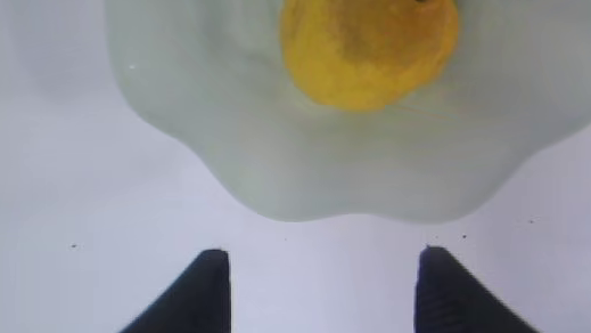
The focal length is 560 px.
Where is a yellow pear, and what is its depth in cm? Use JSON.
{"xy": [369, 33], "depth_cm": 19.4}
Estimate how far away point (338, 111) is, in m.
0.269
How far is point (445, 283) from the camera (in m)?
0.100
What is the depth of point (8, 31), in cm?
28.4
